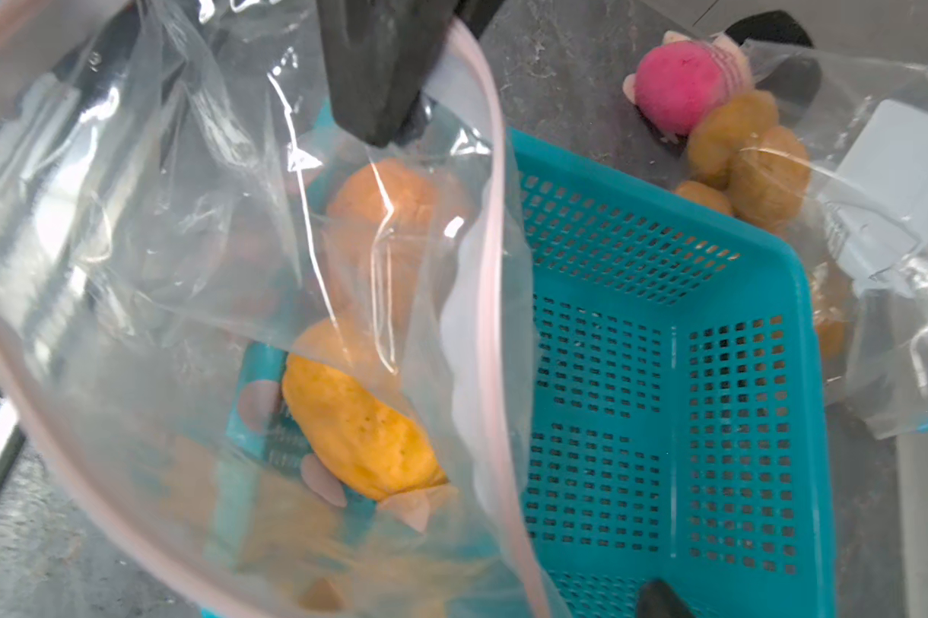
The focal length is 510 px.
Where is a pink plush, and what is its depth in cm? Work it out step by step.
Pixel: (688, 76)
Edges: (659, 46), (714, 108)
Size in the image = √((714 − 659)² + (108 − 46)²) = 83 px
Real size ≈ 7.6 cm
Depth = focal length × real size / size in the image = 510 × 7.6 / 83 = 46.7 cm
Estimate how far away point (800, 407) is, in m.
0.34
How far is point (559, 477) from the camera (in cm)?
36.8
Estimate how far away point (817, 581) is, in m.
0.31
